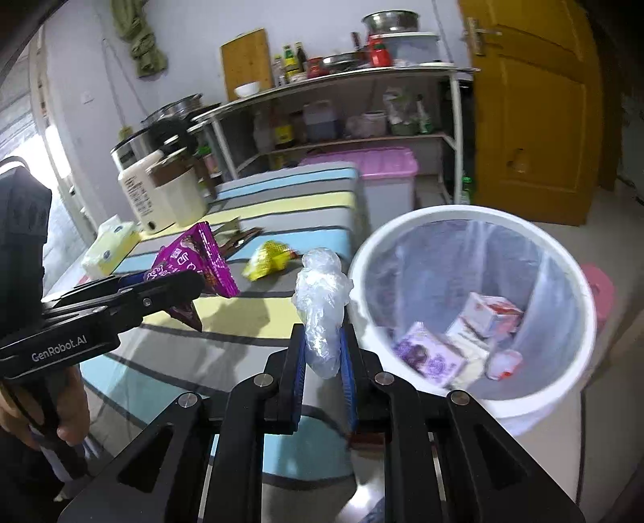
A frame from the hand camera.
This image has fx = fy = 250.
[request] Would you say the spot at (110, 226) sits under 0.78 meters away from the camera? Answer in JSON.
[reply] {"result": true}
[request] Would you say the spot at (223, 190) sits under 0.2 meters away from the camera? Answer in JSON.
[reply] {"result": false}
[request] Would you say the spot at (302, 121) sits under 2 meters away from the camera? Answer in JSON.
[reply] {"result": true}
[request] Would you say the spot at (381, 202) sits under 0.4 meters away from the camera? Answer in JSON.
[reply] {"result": false}
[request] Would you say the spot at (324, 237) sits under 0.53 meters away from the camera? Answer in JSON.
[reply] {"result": true}
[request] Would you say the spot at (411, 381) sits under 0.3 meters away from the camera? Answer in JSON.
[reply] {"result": true}
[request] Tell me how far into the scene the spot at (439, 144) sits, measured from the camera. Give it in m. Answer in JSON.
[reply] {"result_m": 1.127}
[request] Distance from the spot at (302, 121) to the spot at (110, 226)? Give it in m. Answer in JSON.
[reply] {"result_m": 1.071}
